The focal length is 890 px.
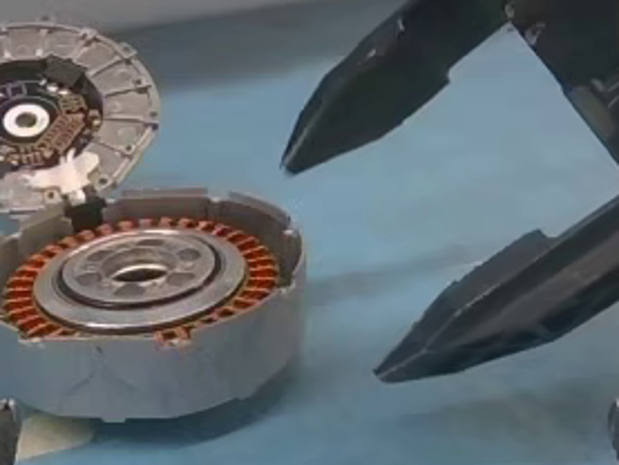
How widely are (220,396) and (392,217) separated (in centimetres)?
14.5

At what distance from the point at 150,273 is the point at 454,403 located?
9.0 cm

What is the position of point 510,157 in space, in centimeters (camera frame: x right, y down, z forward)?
(8.6, -3.1, 39.7)

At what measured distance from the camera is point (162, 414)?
0.705ft

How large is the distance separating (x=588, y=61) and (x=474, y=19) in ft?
0.13

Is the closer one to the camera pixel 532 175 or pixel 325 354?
pixel 325 354

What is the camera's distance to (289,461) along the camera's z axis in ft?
0.71

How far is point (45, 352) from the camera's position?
0.693 ft

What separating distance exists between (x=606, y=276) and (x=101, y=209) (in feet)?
0.52

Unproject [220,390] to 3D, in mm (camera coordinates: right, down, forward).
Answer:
(-22, 40, 218)

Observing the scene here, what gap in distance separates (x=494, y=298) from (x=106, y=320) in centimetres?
9.7

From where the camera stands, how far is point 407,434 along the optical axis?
226 mm

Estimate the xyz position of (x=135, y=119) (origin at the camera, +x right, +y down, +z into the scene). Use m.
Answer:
(-0.060, -0.038, 0.306)

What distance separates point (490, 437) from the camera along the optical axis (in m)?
0.22

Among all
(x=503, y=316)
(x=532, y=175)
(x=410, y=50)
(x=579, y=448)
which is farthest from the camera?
(x=532, y=175)

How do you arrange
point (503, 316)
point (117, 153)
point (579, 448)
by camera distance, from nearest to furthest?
point (503, 316), point (579, 448), point (117, 153)

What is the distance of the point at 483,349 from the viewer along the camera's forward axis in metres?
0.20

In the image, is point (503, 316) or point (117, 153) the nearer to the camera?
point (503, 316)

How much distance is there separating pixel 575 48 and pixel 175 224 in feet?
0.42

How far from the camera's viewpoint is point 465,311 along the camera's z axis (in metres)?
0.20

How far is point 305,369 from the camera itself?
0.832ft

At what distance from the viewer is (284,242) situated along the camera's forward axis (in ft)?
0.85

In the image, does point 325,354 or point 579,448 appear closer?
point 579,448
